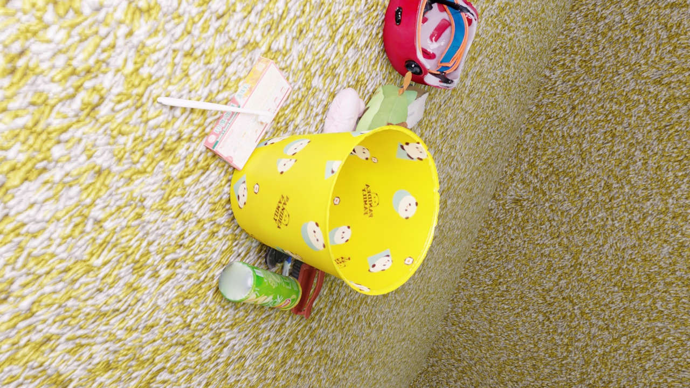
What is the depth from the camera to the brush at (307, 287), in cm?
111.7
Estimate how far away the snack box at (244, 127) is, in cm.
73.5
